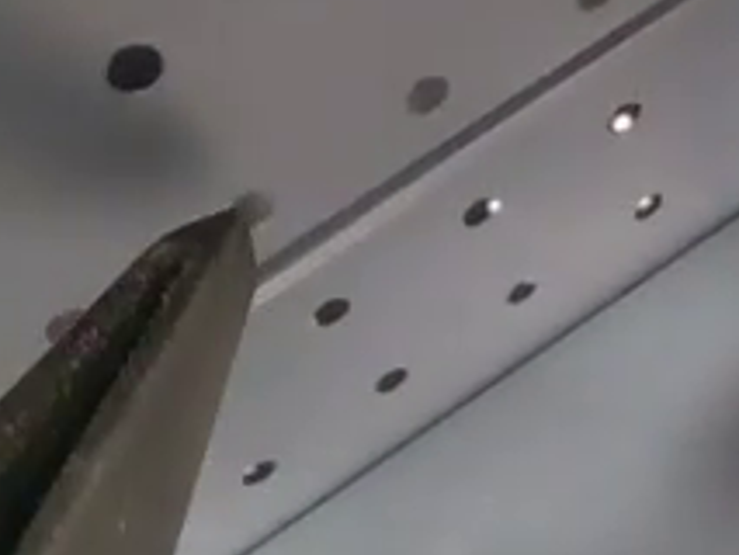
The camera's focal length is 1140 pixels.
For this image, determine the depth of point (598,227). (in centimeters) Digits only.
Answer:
17.1
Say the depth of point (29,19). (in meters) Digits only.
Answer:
0.110
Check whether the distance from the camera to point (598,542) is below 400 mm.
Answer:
Yes.
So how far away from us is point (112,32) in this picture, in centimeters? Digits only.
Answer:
11.4
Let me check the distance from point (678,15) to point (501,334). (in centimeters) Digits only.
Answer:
5.8
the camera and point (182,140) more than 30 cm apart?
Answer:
No.
